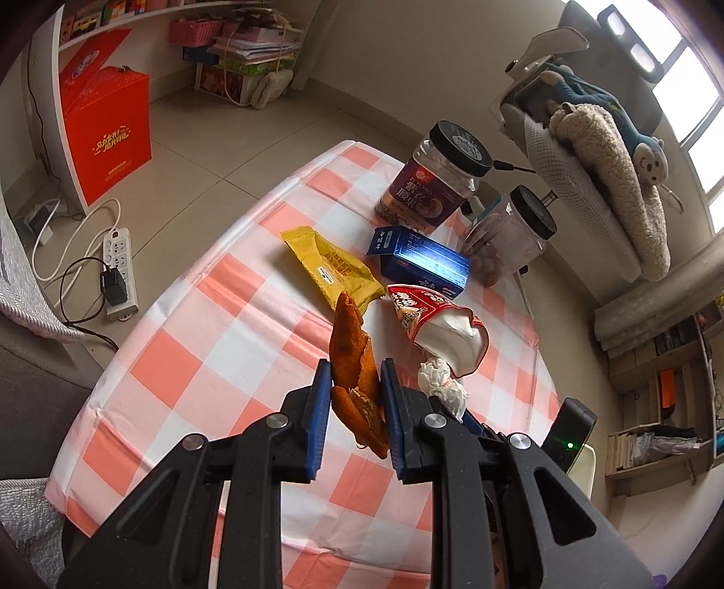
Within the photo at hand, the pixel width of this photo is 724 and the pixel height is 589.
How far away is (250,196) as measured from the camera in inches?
26.52

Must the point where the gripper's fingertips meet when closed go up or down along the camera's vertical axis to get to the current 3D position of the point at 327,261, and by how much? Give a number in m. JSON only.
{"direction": "up", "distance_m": 0.081}

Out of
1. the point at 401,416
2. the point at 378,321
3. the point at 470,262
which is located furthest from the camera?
the point at 470,262

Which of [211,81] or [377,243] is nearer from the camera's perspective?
[377,243]

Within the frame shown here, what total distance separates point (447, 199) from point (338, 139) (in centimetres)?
80.9

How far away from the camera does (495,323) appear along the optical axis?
411 millimetres

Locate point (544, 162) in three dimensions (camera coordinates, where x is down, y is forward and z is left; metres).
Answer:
(-0.240, 0.362, -0.330)

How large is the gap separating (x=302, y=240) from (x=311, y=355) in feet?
0.437

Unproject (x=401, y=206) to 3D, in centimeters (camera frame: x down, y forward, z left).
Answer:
(-13.3, 38.1, -6.5)

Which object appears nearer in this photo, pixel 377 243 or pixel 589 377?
pixel 377 243

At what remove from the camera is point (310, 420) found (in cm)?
7.9

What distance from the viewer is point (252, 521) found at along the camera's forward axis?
0.136ft

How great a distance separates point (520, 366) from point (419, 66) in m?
1.131

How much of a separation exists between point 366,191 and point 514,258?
260mm

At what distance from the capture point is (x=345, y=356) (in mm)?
114

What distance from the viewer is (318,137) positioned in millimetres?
916

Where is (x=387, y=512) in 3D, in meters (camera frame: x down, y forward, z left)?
(0.219, 0.227, -0.032)

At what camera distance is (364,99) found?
1015 millimetres

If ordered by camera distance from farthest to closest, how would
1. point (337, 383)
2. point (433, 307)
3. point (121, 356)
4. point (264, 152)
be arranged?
point (264, 152) → point (433, 307) → point (121, 356) → point (337, 383)

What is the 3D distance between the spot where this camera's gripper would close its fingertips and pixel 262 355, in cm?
15.6

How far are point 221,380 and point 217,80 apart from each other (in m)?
1.187

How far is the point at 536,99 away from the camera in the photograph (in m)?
0.466

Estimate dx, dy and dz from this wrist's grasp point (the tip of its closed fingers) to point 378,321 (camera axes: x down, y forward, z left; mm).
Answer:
(-10, 197, -27)

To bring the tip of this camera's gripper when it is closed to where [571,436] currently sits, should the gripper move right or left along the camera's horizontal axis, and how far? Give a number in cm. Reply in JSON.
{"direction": "right", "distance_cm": 13.8}

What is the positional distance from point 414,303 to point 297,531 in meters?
0.269

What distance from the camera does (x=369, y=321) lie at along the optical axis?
0.322 meters

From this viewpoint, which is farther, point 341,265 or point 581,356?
point 581,356
